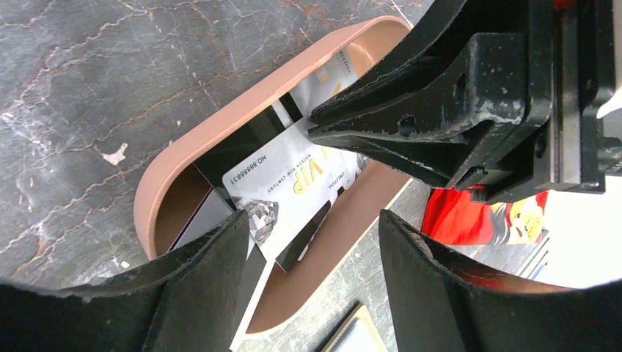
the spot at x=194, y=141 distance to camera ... 13.0 cm
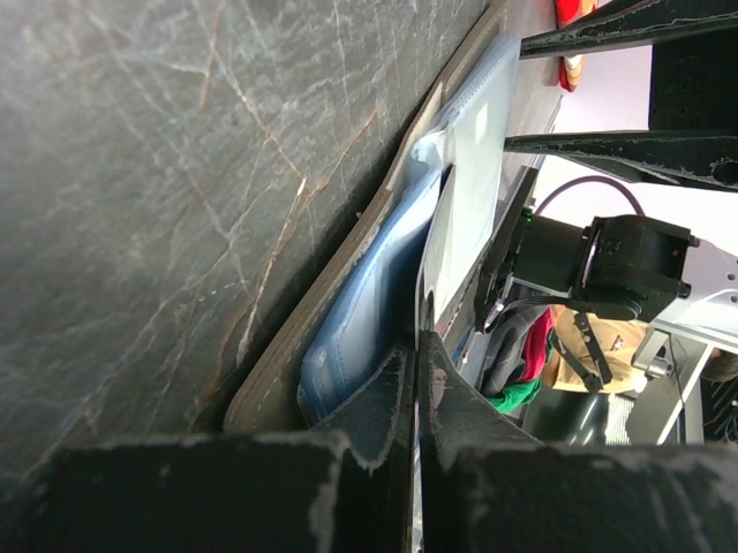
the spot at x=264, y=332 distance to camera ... 9.0 cm
